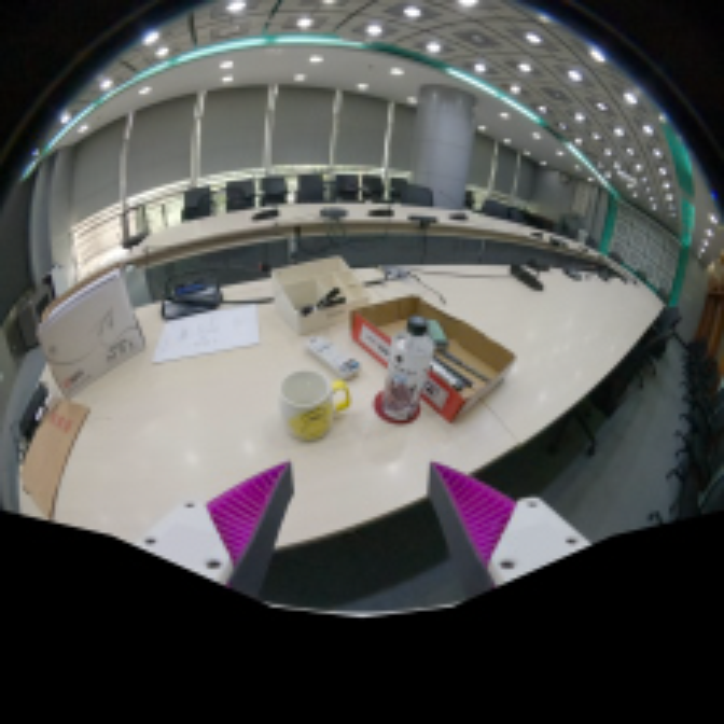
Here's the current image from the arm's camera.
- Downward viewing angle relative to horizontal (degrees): 39 degrees
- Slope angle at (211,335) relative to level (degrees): 0 degrees
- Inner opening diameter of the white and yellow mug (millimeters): 70 mm
